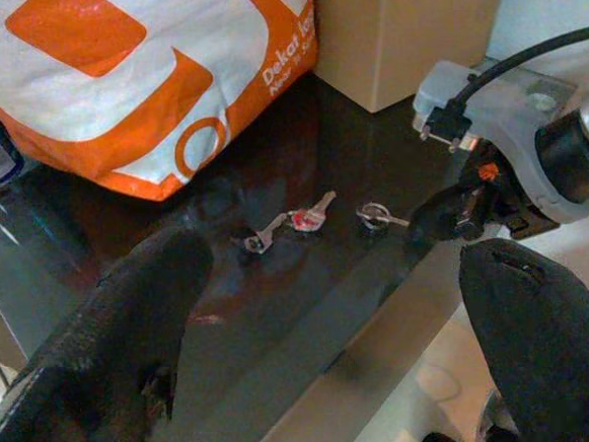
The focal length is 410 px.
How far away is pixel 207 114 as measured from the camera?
345mm

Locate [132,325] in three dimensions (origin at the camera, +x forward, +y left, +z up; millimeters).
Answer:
(66, 26, -17)

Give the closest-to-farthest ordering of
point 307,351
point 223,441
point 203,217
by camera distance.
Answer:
point 223,441 → point 307,351 → point 203,217

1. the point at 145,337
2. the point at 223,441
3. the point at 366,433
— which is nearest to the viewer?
the point at 145,337

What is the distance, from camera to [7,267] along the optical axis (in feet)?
1.170

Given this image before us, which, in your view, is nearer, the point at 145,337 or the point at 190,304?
the point at 145,337

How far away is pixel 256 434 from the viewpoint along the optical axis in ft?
0.863

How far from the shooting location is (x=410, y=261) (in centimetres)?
32.7

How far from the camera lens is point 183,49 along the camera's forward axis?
30.1cm

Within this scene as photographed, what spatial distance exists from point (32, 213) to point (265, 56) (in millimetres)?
264

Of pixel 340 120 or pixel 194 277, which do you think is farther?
pixel 340 120

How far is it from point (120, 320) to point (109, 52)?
0.258 metres

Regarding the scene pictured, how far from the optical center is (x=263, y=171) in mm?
395

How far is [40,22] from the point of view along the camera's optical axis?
24.2 cm

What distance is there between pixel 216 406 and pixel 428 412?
1.901 ft

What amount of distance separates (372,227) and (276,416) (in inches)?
6.37

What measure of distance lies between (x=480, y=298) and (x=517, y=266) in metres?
0.014

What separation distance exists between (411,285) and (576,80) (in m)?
0.332

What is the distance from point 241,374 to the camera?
28.5cm

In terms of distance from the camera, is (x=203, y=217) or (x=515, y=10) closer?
(x=203, y=217)

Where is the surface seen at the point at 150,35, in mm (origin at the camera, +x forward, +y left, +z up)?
(279, 98, 125)

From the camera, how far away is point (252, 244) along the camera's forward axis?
1.068 feet

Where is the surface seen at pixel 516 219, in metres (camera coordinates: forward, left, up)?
(0.242, -0.131, 0.001)
